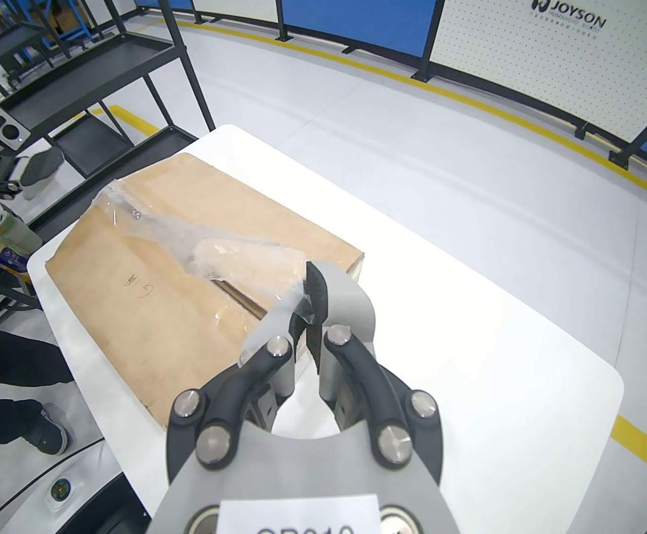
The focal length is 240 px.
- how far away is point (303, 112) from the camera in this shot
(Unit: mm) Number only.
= 1659
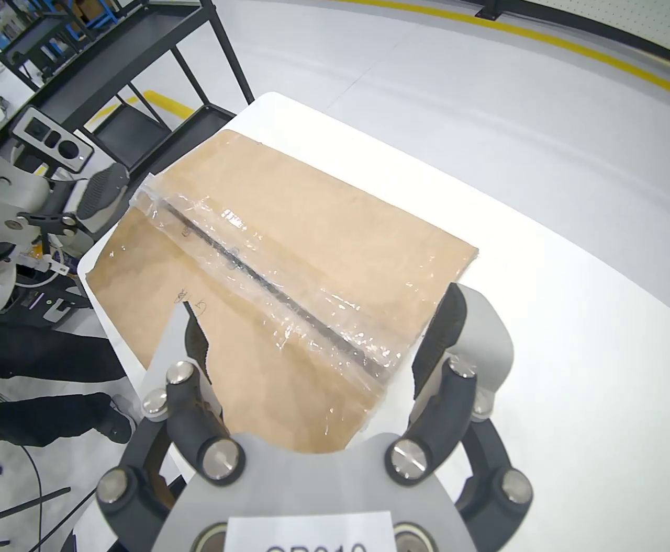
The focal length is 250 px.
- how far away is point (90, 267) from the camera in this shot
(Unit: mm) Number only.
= 495
